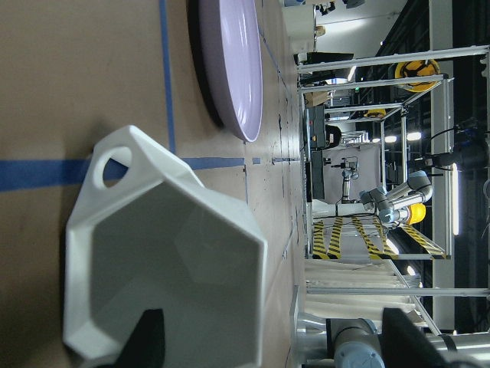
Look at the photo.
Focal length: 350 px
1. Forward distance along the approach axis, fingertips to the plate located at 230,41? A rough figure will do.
Approximately 0.26 meters
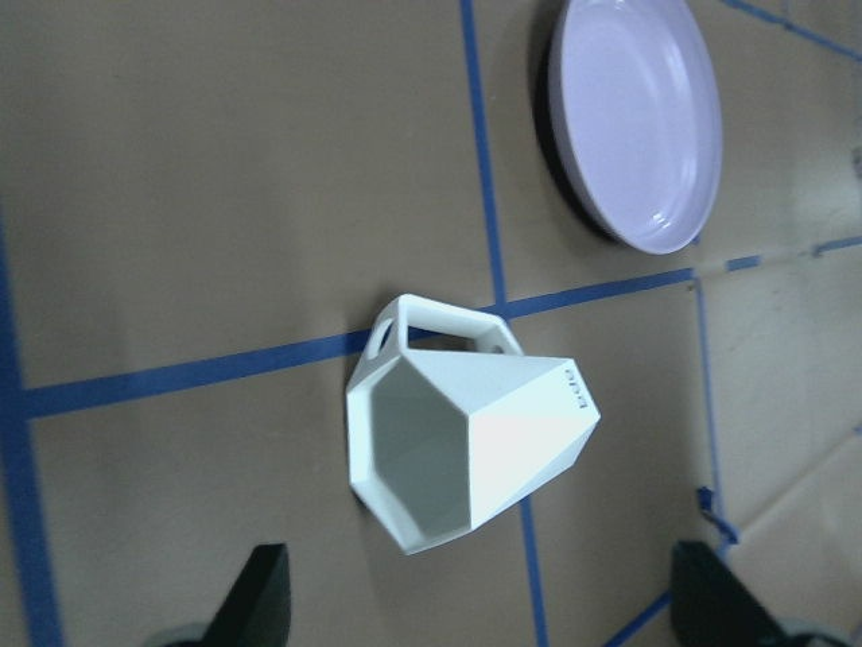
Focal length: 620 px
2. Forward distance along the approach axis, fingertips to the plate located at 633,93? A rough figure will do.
Approximately 0.31 meters
